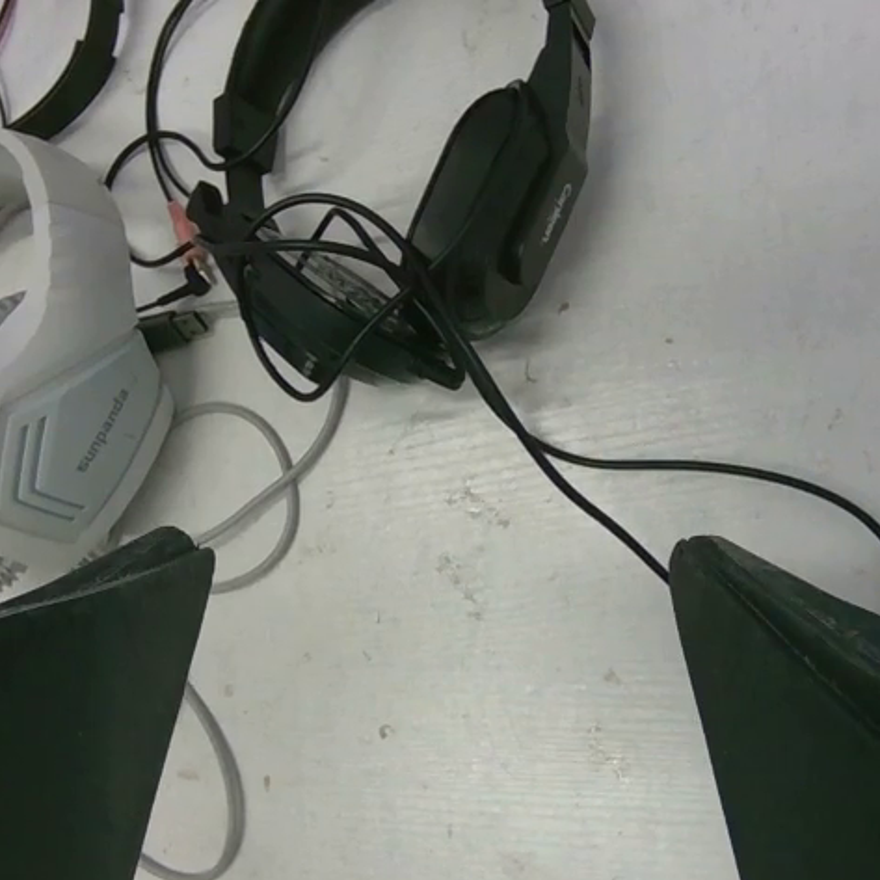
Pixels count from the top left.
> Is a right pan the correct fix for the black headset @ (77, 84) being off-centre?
no
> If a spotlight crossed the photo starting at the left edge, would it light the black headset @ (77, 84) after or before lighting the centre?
before
